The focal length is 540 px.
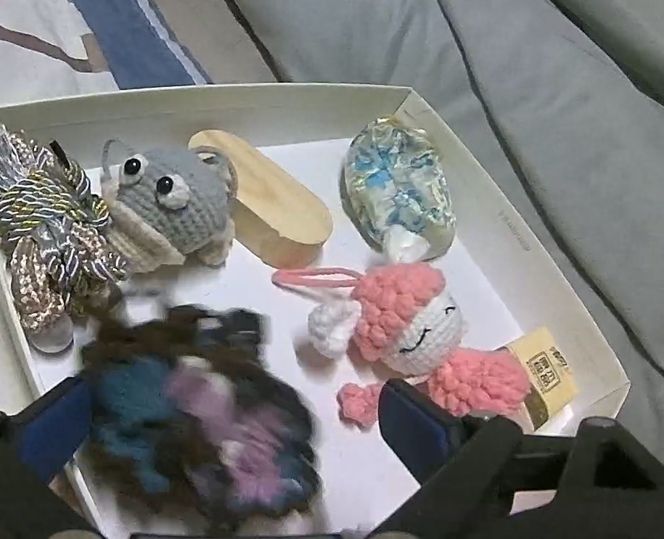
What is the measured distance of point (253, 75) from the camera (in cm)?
42.6

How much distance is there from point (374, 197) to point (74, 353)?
0.192m

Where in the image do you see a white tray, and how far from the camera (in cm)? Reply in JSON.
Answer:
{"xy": [548, 254], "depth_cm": 35.0}

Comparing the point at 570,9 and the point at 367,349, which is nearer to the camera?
the point at 367,349

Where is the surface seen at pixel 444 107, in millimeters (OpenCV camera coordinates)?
(90, -124, 403)

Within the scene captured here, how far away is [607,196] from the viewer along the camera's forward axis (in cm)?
35.5

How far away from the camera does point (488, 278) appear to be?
384 millimetres

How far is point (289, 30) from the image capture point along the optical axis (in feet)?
1.390

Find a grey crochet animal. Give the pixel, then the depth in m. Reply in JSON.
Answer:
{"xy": [163, 196], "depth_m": 0.209}

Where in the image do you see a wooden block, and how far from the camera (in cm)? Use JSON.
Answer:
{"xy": [271, 196], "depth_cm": 27.9}

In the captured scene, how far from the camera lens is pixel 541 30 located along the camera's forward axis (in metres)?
0.419

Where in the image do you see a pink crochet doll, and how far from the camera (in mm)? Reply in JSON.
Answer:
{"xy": [425, 334], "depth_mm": 249}

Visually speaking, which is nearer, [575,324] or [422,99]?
[575,324]

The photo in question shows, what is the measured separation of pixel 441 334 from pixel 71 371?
165 millimetres

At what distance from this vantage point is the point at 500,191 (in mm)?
365

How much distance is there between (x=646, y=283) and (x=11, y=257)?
1.235ft

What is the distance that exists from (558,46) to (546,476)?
42.5cm

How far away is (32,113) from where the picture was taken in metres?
0.206

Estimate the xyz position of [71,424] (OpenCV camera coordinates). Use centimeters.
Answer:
(-6.2, 3.8, 11.7)

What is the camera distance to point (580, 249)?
0.354 meters

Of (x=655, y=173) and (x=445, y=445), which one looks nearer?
(x=445, y=445)

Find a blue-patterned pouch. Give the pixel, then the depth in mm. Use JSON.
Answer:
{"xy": [403, 183], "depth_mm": 337}
